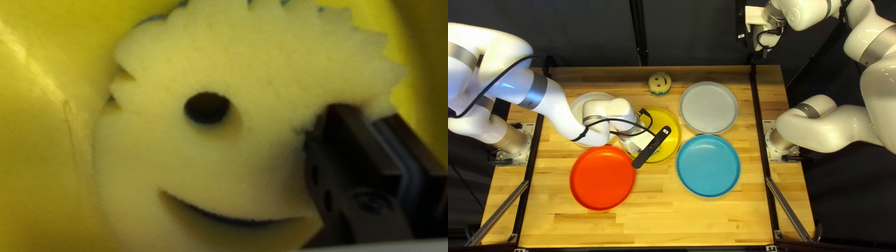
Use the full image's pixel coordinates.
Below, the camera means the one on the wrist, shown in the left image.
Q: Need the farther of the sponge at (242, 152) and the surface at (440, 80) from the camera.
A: The surface at (440, 80) is further.
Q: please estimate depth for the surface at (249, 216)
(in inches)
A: Close to 6.4 inches.
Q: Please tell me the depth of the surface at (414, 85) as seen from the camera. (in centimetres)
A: That's 19.0 centimetres.
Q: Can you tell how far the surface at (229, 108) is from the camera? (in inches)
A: I'd estimate 6.4 inches.
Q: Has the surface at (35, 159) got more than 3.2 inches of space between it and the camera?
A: yes
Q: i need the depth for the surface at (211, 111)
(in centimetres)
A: It's 16.4 centimetres away.
